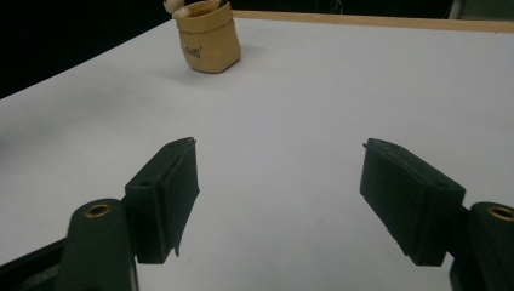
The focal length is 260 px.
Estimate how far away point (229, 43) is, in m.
0.354
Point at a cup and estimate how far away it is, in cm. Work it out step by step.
Pixel: (209, 40)
Endpoints: (180, 45), (235, 30)
Size in the image = √((235 - 180)² + (45 - 30)²) = 57 px
Actual size ≈ 7.8 cm
Distance from the camera = focal length · actual size / size in the image = 260 · 7.8 / 57 = 35.6 cm
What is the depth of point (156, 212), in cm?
7.1
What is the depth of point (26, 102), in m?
0.398
